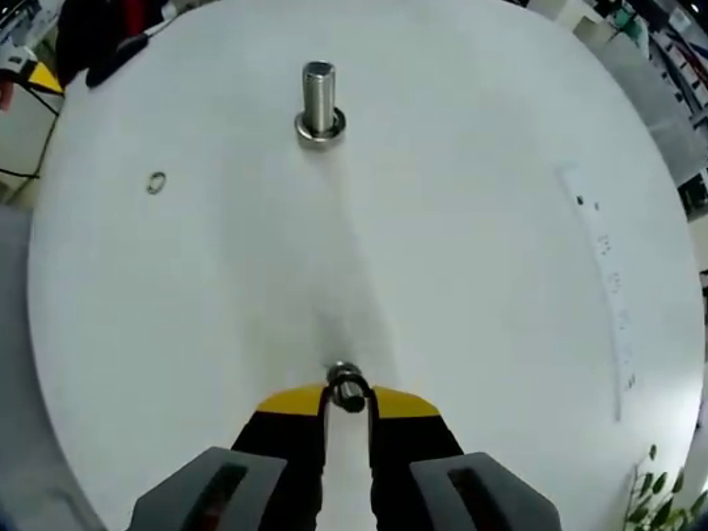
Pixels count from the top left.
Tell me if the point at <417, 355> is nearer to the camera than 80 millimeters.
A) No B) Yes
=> A) No
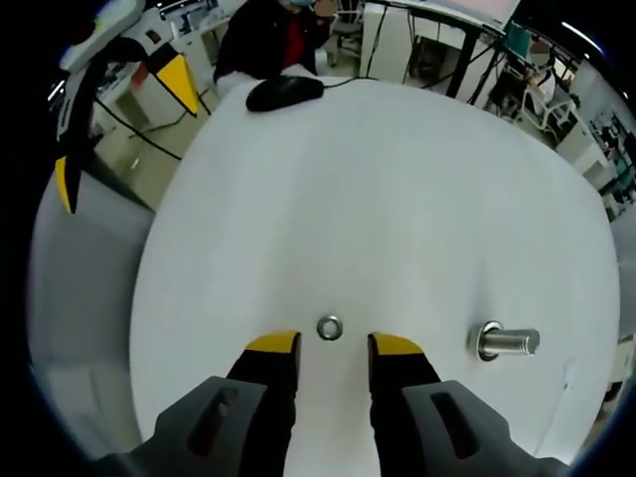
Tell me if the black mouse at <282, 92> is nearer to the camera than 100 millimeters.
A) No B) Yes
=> A) No
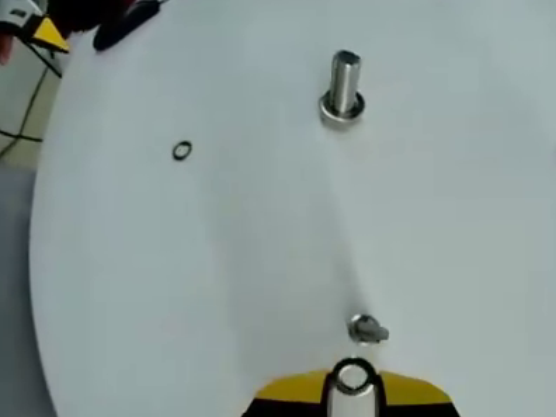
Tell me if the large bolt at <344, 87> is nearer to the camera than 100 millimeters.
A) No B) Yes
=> A) No
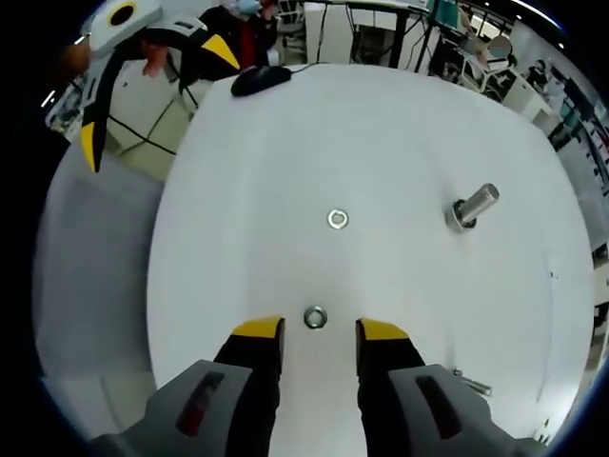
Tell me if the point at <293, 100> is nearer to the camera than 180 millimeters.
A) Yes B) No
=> B) No
